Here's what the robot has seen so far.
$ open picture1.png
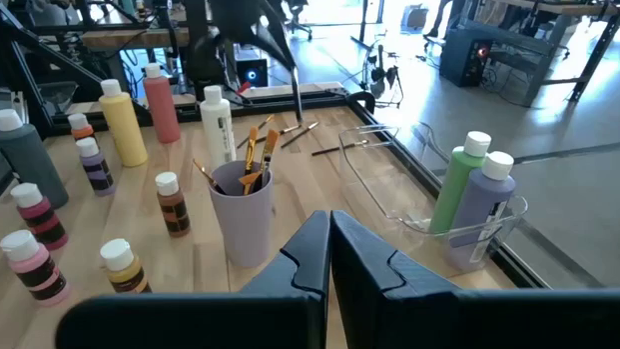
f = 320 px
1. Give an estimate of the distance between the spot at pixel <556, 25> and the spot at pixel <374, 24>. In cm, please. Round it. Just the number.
281
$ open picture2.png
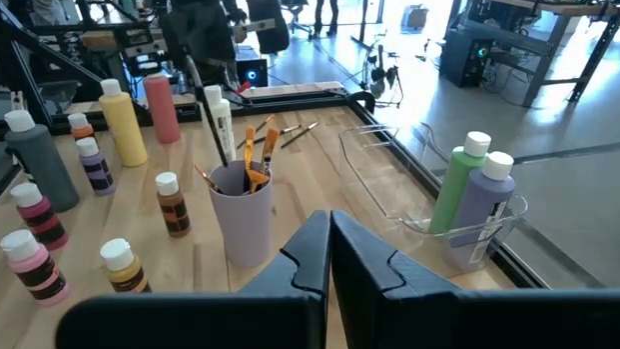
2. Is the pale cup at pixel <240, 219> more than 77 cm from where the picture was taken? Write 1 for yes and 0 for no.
0
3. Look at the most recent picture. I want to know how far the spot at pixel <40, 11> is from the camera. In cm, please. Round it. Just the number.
149
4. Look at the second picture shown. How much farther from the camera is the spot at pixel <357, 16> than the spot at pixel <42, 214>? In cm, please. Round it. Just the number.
436
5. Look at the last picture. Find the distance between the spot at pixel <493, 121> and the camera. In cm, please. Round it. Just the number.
268
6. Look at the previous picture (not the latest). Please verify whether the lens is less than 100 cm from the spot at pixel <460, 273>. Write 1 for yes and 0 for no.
1
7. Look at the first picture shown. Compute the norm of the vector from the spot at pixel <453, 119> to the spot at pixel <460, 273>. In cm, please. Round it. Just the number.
251
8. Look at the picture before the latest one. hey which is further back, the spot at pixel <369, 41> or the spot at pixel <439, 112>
spot at pixel <369, 41>
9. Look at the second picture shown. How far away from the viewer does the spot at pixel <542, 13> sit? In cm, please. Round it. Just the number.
279
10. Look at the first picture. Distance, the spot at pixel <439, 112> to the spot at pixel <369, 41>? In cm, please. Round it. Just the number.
217
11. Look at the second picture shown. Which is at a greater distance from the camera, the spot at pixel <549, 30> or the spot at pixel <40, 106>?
spot at pixel <549, 30>
